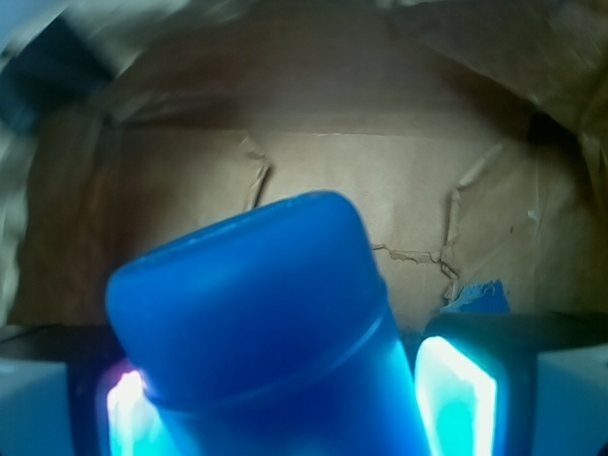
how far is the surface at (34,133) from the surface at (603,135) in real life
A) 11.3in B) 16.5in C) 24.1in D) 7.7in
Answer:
D) 7.7in
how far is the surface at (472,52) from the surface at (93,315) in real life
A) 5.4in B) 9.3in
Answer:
B) 9.3in
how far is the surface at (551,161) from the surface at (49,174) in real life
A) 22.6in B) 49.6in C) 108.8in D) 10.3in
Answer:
D) 10.3in
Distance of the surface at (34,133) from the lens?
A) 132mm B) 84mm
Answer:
B) 84mm
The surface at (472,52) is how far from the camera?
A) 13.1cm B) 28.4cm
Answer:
A) 13.1cm
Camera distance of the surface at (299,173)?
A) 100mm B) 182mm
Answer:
B) 182mm
